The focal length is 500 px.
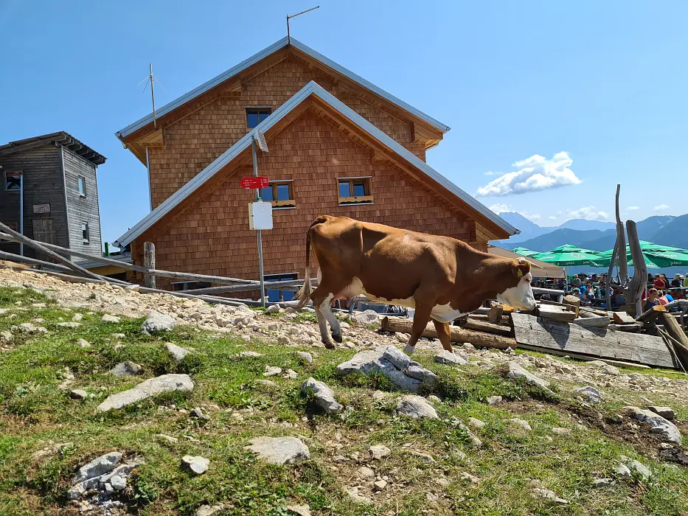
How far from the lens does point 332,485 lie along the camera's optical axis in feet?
12.0

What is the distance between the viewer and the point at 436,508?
140 inches

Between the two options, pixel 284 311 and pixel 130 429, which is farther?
pixel 284 311

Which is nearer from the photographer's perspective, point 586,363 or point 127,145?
point 586,363

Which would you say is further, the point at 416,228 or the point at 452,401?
the point at 416,228

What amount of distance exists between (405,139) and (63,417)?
19034mm

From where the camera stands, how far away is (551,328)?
36.7ft

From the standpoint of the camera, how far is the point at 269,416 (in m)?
4.57

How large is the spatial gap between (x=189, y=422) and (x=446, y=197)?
551 inches

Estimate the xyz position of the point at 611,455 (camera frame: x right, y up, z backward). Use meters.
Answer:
(2.44, -1.81, -4.55)

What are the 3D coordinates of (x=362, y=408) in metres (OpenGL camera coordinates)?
(0.18, -1.46, -4.85)

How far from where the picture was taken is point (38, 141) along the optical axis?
29.4 metres

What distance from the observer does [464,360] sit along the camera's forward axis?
24.4ft

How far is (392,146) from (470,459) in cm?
1332

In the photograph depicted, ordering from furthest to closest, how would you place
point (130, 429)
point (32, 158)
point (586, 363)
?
point (32, 158)
point (586, 363)
point (130, 429)

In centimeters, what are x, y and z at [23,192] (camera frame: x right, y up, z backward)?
(-1892, 386, -2953)

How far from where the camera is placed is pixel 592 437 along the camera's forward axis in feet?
16.3

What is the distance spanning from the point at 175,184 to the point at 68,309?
11614 mm

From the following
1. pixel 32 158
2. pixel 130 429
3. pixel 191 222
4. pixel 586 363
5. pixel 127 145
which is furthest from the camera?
pixel 32 158

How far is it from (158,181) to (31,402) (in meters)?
15.5

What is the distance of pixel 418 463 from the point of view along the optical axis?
13.3 feet

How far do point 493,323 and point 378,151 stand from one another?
771 cm

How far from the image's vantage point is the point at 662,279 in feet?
74.0
